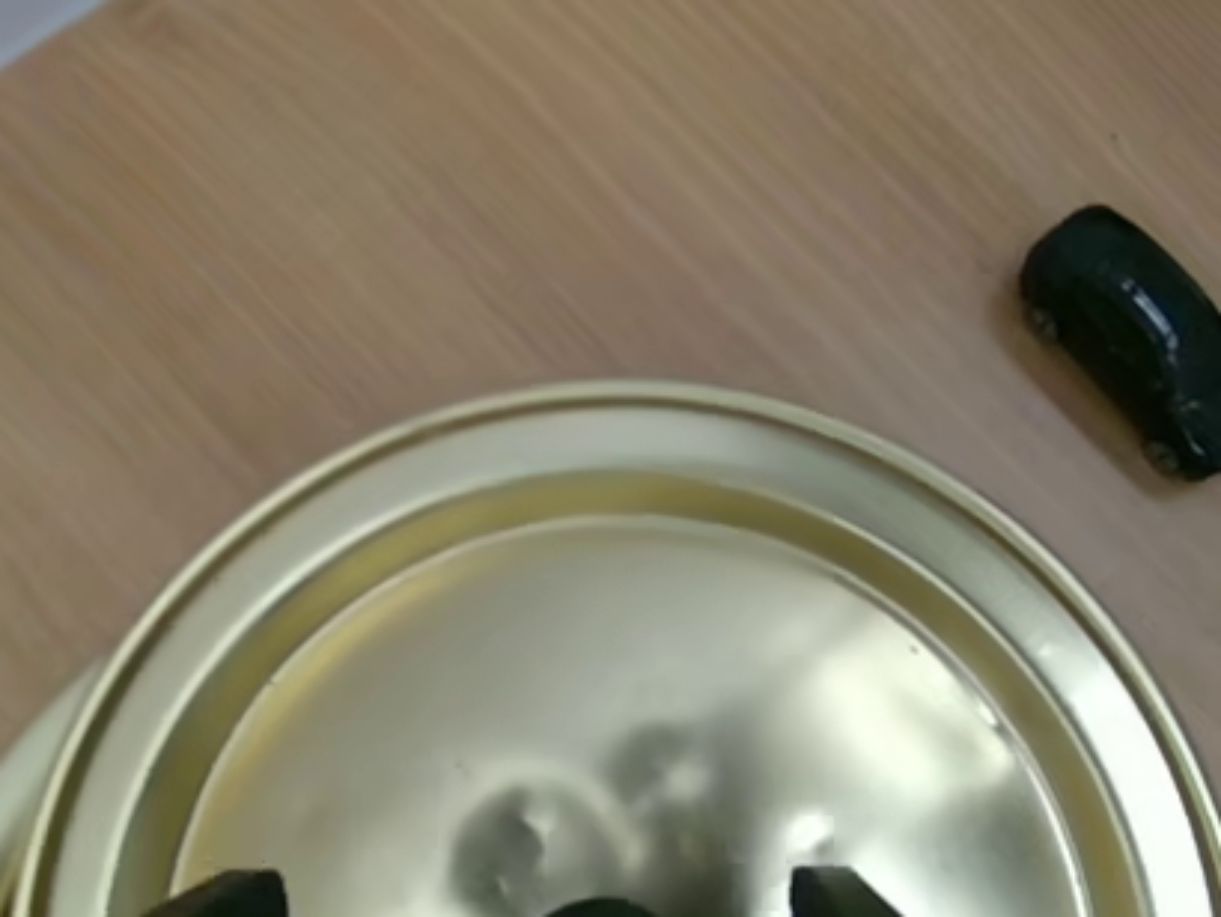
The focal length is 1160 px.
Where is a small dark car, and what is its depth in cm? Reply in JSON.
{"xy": [1103, 290], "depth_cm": 25.7}
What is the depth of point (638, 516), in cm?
15.8
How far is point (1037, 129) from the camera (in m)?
0.29
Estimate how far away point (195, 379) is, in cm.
25.3
